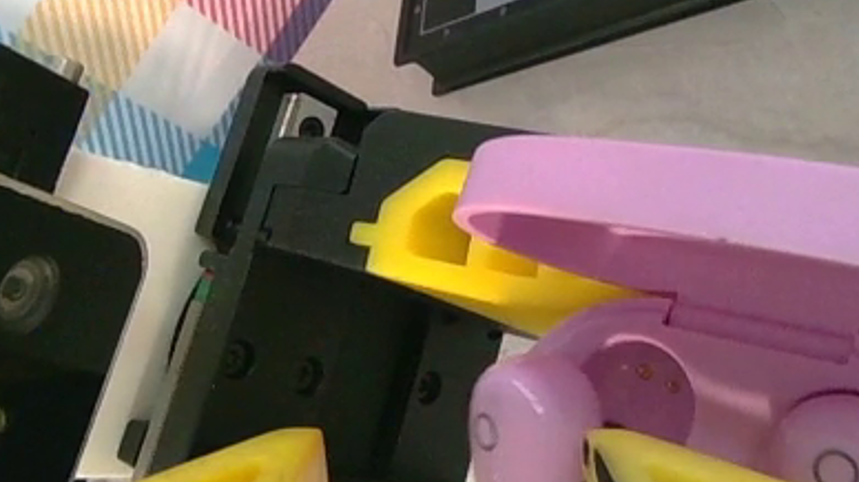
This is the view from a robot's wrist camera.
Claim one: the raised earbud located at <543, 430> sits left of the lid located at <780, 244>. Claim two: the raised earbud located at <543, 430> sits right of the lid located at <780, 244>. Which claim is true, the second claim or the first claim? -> the first claim
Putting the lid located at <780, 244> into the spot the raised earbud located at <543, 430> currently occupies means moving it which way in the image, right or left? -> left
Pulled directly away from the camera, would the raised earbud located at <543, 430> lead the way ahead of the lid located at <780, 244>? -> yes
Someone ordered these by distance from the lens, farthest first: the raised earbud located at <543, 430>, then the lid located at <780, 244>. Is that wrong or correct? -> correct
